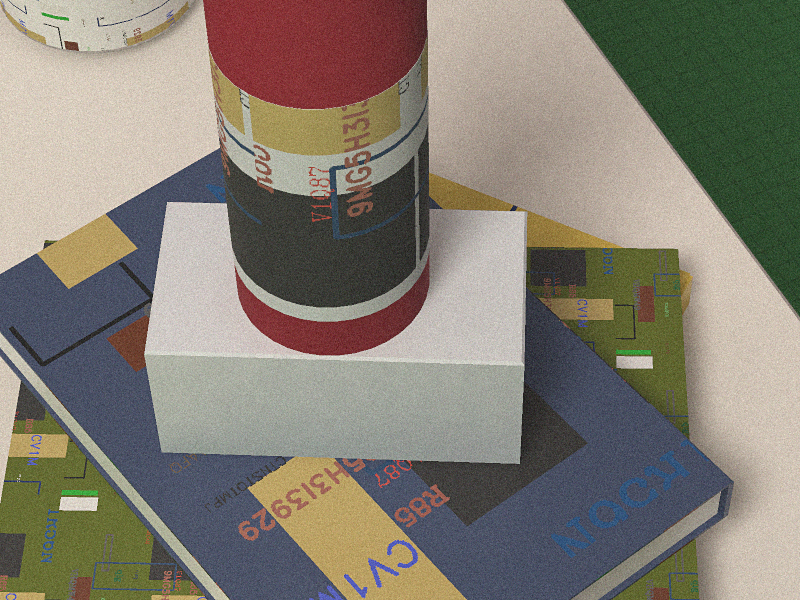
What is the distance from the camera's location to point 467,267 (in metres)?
0.610

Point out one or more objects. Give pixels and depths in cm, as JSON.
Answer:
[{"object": "box", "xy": [347, 398], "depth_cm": 60.5}]

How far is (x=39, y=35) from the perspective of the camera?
784 millimetres

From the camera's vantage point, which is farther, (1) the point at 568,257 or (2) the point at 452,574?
(1) the point at 568,257

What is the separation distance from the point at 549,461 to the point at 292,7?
0.183m

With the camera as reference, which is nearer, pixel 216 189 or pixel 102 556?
pixel 102 556

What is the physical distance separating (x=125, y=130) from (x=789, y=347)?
239 millimetres

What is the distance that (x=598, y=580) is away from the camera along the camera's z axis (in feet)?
2.002

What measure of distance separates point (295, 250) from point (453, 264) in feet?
0.218

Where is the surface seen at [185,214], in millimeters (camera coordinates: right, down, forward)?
(-60, -24, 623)

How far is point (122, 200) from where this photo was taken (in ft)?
2.450

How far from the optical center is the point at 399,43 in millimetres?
512

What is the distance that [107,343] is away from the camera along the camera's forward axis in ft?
2.152

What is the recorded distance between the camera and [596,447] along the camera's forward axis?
24.81 inches

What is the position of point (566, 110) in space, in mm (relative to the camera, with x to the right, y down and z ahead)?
(58, -66, 769)

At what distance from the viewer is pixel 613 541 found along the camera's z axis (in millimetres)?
611

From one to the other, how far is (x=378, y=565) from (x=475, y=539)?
1.10 inches
